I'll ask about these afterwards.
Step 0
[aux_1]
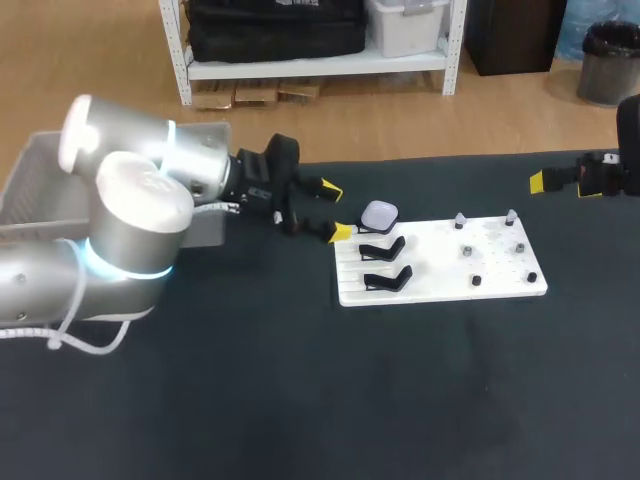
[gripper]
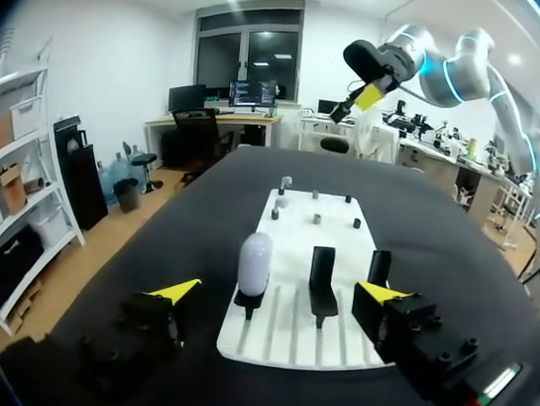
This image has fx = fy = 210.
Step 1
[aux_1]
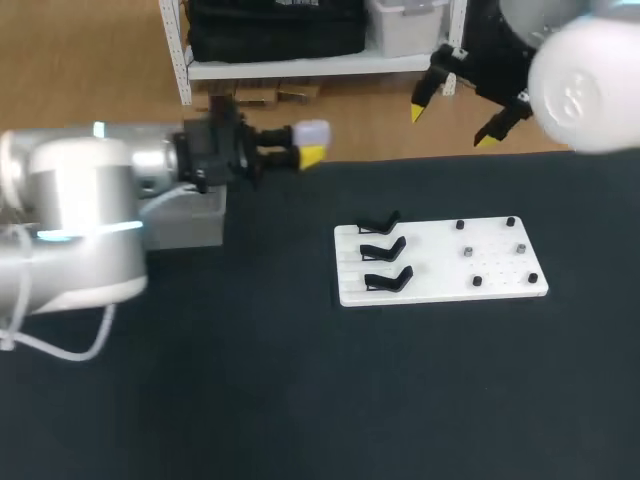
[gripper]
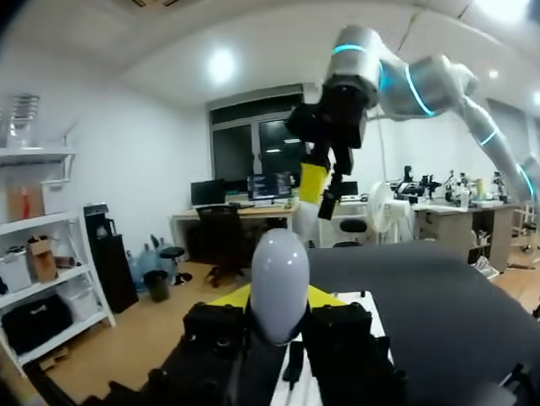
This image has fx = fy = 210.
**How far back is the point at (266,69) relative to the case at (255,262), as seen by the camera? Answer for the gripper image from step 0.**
95.5 inches.

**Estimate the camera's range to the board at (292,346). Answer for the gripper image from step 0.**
5.2 inches.

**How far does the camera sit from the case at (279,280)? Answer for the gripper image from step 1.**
3.1 inches.

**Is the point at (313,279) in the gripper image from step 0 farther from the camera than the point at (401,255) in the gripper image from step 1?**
Nope.

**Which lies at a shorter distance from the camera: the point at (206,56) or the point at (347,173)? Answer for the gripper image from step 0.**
The point at (347,173).

